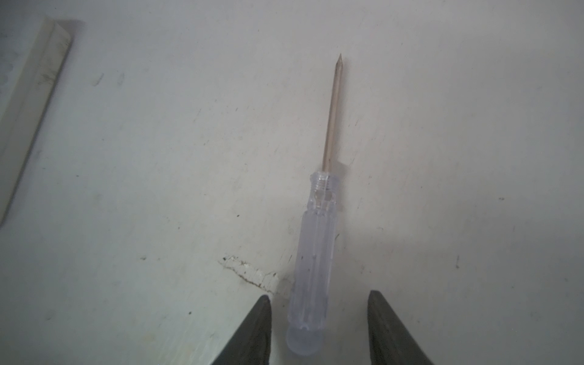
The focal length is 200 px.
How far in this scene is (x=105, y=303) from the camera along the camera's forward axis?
0.339 ft

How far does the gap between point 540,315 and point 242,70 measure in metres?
0.20

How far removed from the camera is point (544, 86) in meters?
0.12

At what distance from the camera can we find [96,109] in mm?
135

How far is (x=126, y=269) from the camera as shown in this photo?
0.351ft

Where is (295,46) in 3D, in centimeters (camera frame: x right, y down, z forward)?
(-1.1, -9.2, 13.7)

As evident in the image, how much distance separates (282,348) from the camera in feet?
0.30

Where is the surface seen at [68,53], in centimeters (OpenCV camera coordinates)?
(-17.6, -9.4, 14.8)

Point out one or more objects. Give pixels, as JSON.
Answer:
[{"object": "clear-handled metal screwdriver", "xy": [321, 202]}]

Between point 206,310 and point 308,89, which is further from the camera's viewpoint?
point 308,89

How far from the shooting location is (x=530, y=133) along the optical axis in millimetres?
112

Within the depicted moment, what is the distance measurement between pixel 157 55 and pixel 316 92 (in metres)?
0.12

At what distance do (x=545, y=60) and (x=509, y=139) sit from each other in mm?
59

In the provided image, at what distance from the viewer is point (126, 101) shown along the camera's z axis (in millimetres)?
135

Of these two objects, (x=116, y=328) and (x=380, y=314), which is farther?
(x=116, y=328)

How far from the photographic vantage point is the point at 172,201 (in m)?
0.12

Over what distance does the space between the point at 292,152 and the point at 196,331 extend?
9.8 cm

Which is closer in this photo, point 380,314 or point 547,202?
point 380,314
